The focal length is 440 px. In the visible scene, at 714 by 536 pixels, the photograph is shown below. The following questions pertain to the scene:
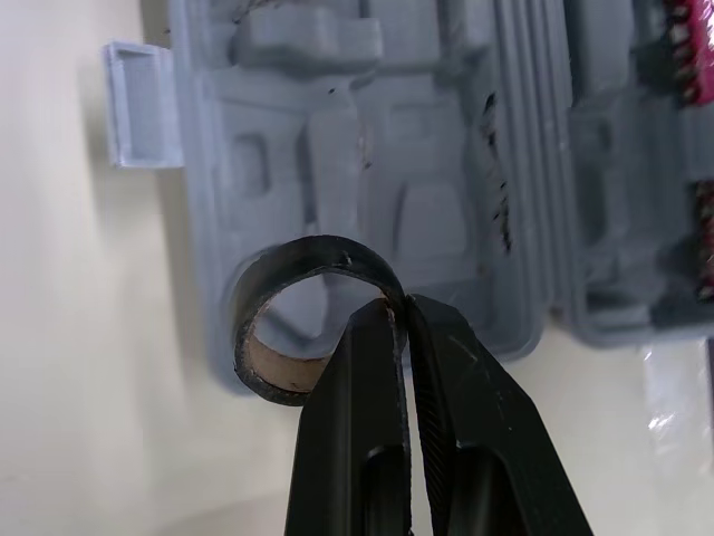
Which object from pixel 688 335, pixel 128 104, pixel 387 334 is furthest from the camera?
pixel 688 335

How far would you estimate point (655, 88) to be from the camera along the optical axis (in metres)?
0.171

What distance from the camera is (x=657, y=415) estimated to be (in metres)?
0.178

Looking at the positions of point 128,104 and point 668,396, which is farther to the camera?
point 668,396

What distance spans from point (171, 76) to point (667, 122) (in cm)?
18.5

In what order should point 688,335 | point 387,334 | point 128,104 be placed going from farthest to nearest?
point 688,335 > point 128,104 > point 387,334

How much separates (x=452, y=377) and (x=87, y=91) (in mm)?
161

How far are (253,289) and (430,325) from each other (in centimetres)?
3.3

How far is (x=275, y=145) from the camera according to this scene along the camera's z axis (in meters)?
0.155

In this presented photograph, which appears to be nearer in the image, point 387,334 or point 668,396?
point 387,334

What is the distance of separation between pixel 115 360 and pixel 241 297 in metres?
0.102

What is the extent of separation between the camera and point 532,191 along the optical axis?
0.512 feet

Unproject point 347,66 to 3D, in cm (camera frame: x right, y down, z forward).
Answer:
(-0.5, -7.2, 15.7)

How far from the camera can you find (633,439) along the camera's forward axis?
0.177 m

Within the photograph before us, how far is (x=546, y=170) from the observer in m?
0.158

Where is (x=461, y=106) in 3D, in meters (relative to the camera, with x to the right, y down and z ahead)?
(0.037, -0.060, 0.164)

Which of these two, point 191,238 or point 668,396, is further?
point 668,396

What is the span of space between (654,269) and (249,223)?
6.21 inches

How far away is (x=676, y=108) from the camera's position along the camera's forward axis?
17.2 cm

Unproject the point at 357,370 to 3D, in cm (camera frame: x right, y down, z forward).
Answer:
(-0.1, 1.7, 7.1)

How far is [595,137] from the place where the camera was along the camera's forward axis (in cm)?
16.8

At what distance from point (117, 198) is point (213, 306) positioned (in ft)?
0.175

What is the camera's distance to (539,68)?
15.7cm
